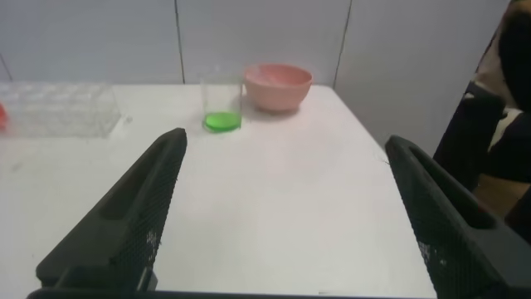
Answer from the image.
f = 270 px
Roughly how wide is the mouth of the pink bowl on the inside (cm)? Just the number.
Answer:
14.4
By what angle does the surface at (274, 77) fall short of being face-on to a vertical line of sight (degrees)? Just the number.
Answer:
61
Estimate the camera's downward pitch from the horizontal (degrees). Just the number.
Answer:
34
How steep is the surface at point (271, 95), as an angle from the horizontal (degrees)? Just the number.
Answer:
70
